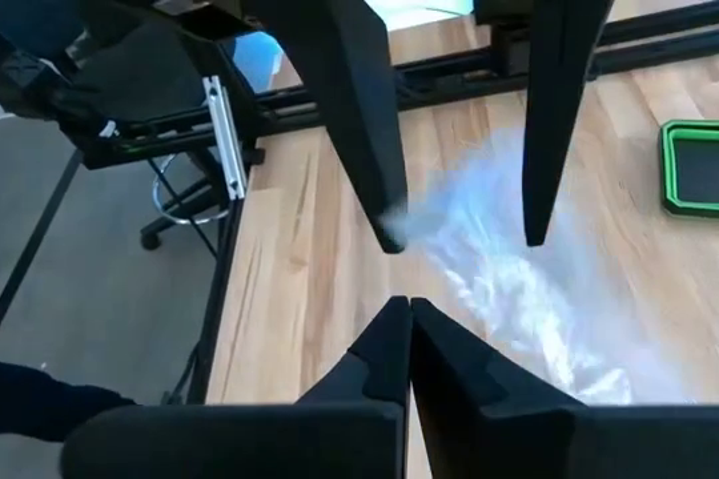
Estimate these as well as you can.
Q1. What is the projected distance from the fingertips to the plastic bag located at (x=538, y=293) along the approach direction? A rough figure will do. Spell it out.
A1. two hundred sixty-one millimetres

Q2. Relative to the gripper, how far over to the left or right is the plastic bag? A rough figure will do. Spell it out.
A2. right one hundred forty-five millimetres

